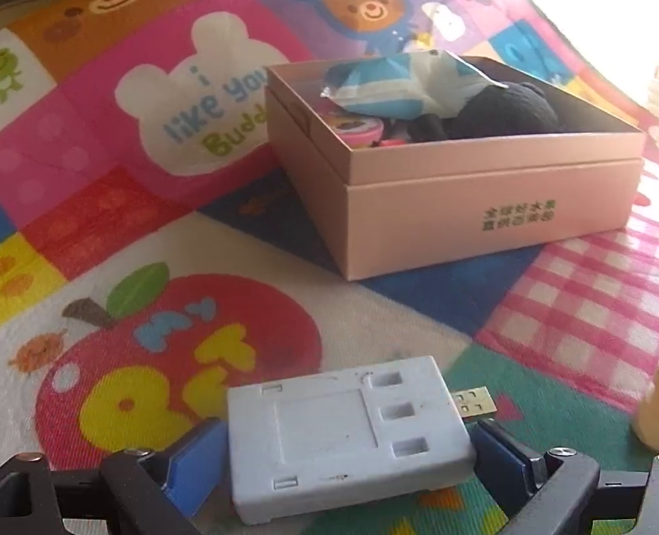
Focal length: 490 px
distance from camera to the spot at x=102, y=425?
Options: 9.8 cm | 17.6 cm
17.6 cm
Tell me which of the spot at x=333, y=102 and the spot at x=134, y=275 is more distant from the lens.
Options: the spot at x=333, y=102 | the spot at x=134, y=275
the spot at x=333, y=102
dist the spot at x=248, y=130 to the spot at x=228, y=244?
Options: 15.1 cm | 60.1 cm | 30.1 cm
15.1 cm
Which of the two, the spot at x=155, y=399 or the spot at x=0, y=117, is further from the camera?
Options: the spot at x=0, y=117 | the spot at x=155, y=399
the spot at x=0, y=117
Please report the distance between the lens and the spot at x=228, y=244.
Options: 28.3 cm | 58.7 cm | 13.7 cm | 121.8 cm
28.3 cm
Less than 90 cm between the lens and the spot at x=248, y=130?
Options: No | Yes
Yes
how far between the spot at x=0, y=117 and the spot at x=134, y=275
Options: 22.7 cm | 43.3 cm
22.7 cm
